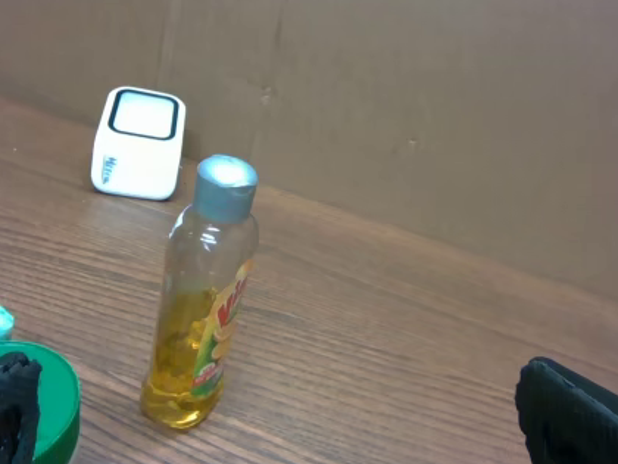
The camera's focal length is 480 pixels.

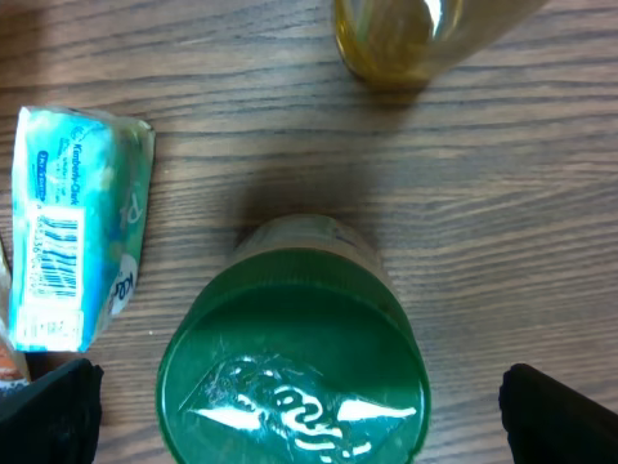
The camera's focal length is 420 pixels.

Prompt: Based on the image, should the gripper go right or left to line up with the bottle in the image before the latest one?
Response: left

